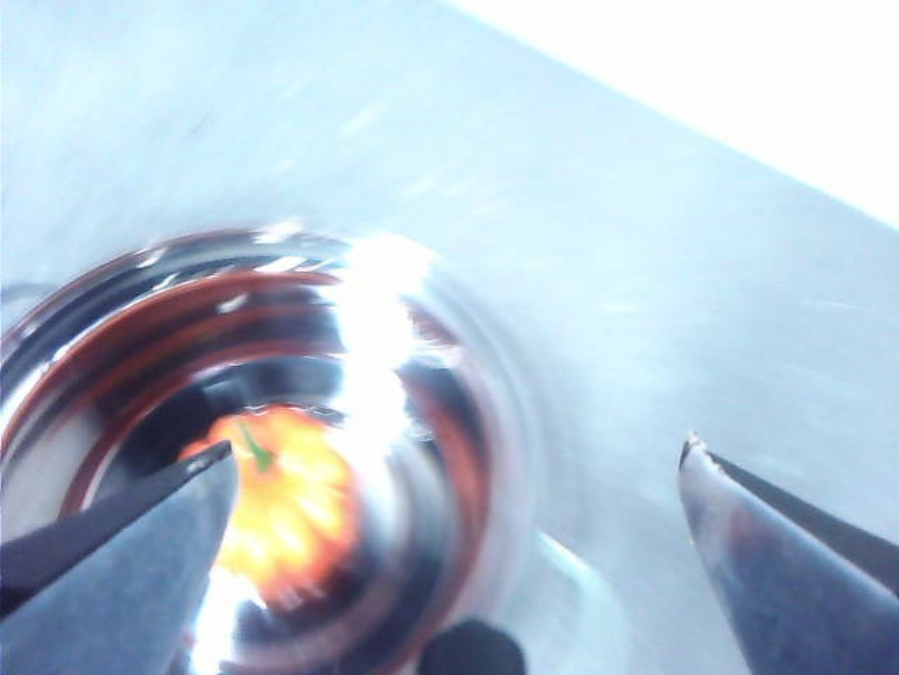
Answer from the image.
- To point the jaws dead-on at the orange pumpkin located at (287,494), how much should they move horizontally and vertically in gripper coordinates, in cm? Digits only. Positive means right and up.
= (-7.4, -8.9)
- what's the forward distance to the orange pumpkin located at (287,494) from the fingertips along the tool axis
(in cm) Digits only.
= 11.3
